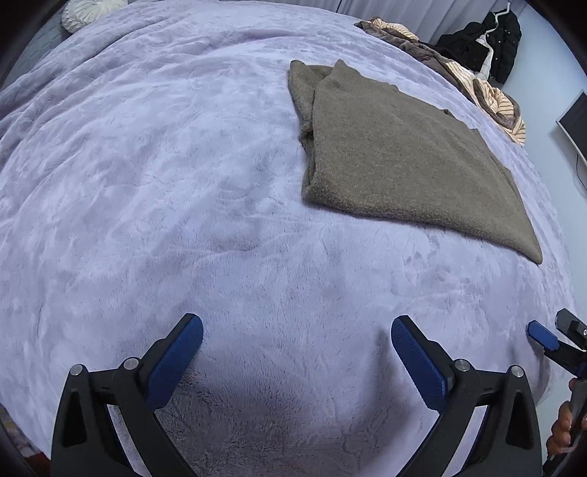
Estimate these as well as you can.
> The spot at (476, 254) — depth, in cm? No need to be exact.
17 centimetres
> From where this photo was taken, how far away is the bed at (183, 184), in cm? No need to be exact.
14 centimetres
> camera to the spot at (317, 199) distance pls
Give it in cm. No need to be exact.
15 centimetres
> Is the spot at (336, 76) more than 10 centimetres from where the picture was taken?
yes
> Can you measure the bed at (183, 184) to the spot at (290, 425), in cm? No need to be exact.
16 centimetres
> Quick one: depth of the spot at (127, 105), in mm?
166 millimetres
